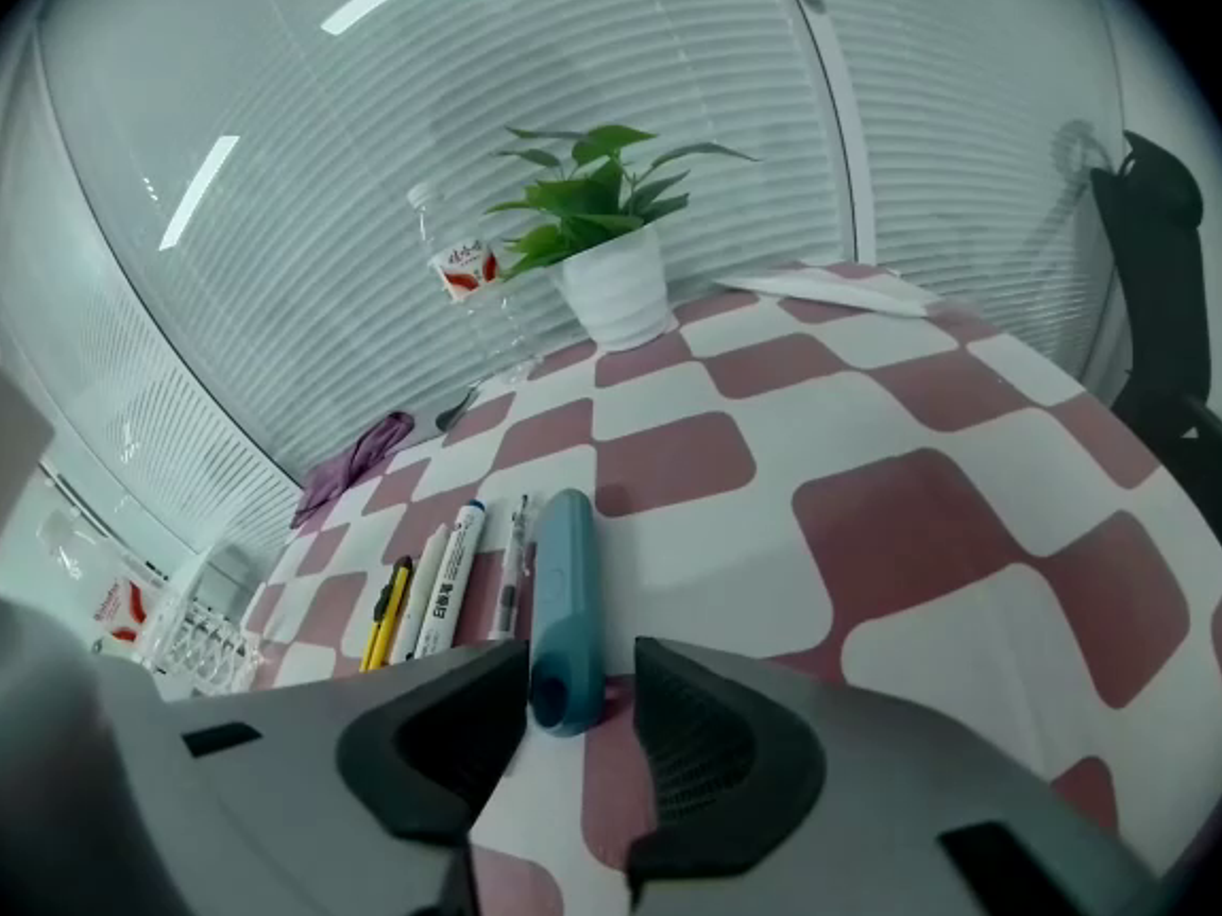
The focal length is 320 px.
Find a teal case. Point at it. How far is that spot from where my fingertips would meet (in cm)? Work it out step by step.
Where the fingertips would meet: at (566, 632), depth ≈ 10.7 cm
Teal case: at (559, 589), depth ≈ 11.7 cm
Forward = object depth − fingertip depth = 11.7 − 10.7 = 1.0 cm
Right of the fingertips ≈ -0.3 cm
Down from the fingertips ≈ -1.2 cm
Straight-line distance = √(forward² + right² + down²) = √(1.0² + (-0.3)² + (-1.2)²) = 1.6 cm
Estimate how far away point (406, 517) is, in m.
0.249
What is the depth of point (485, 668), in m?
0.077
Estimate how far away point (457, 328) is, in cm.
40.5
